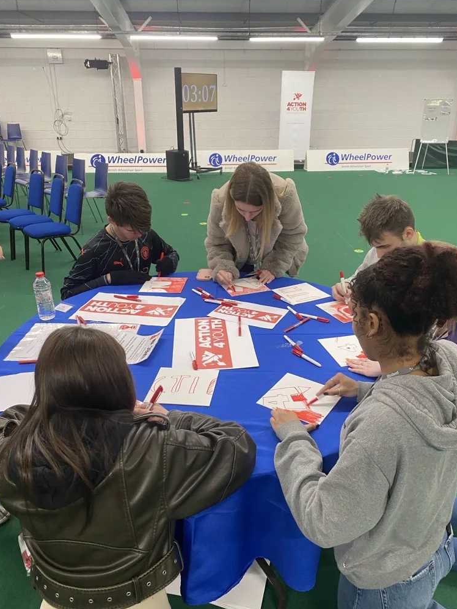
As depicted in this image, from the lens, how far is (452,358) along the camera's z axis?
2.74 ft

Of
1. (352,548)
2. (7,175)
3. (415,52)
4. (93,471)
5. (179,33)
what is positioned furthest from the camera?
(415,52)

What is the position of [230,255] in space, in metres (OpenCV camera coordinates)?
(0.01, -0.28, 2.31)

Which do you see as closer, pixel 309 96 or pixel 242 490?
pixel 242 490

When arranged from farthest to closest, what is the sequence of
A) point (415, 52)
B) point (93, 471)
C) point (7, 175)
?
point (415, 52), point (7, 175), point (93, 471)

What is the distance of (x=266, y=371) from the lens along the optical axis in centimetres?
137

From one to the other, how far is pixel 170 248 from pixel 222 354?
1.24 metres

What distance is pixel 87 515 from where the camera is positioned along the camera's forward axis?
2.55ft

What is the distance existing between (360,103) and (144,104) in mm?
5517

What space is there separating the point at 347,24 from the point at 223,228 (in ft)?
27.7

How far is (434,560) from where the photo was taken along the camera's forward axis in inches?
38.2

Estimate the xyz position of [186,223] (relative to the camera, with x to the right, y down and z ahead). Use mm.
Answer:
(-572, -1110, 5607)

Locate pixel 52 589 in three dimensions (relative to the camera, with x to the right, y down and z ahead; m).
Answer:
(-0.37, 0.60, 0.86)

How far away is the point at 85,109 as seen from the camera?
10242mm

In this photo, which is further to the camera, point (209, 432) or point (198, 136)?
point (198, 136)

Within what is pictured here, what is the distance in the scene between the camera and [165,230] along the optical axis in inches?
210

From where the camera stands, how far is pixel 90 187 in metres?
7.45

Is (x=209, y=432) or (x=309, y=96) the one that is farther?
(x=309, y=96)

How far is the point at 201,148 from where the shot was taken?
1082 cm

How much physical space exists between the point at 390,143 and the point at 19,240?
9758mm

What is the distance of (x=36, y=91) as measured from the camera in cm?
1004

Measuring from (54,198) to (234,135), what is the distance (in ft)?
24.0

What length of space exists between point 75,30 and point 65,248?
6.47 metres
